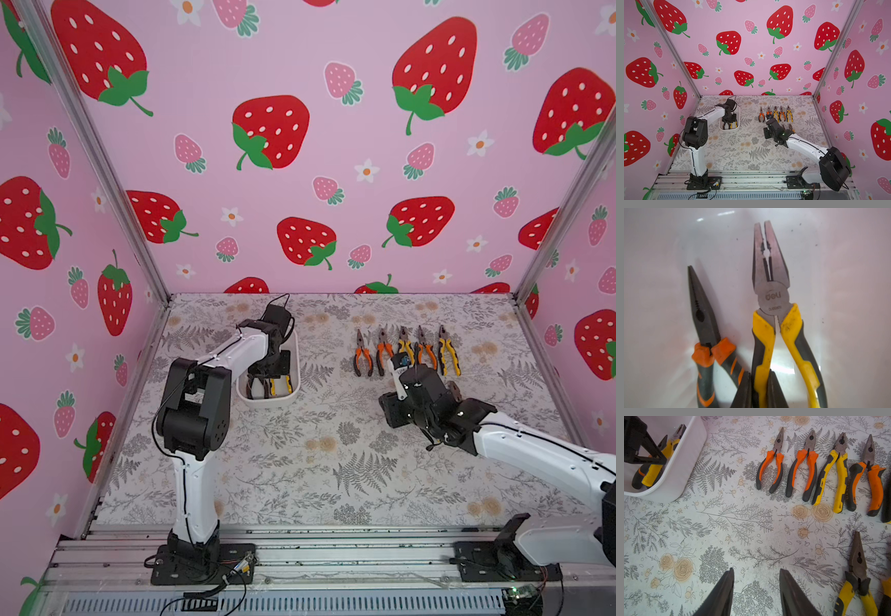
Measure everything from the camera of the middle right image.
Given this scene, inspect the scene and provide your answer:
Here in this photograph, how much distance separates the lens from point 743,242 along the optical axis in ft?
0.321

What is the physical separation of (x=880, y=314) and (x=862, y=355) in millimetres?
39

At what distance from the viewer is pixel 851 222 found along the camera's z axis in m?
0.085

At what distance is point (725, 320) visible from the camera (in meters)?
0.111

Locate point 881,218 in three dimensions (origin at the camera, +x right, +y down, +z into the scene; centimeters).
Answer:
(9.4, -6.4, 8.2)

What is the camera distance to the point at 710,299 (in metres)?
0.109

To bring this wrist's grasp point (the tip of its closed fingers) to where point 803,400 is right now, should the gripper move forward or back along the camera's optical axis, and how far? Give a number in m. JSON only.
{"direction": "forward", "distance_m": 0.023}

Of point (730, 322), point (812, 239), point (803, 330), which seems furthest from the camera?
point (730, 322)

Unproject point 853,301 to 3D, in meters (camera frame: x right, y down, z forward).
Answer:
(0.084, -0.005, 0.094)

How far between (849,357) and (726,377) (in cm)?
12.7

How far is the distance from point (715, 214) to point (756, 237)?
44 millimetres

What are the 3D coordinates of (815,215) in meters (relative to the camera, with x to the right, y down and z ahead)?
(0.045, -0.067, 0.086)

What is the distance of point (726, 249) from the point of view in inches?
3.95

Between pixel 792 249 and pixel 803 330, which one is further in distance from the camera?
pixel 792 249

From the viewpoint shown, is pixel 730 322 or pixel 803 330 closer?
pixel 803 330

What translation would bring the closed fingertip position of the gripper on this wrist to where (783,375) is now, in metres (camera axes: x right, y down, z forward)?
(0.022, 0.014, 0.021)

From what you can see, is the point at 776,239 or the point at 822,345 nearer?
the point at 776,239

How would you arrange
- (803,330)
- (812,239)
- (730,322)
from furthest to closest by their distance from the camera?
(730,322), (812,239), (803,330)

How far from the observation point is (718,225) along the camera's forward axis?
96mm

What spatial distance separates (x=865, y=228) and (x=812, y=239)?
0.040 m

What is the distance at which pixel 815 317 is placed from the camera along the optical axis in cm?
10.0

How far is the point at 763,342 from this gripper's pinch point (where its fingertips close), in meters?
0.040

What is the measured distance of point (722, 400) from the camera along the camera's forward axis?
0.420 ft

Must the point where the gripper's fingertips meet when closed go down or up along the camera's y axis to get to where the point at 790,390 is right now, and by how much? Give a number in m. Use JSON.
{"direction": "down", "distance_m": 0.030}

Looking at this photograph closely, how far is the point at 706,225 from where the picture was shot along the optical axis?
97mm

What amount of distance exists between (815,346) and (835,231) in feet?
0.310

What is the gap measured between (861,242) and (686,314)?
164mm
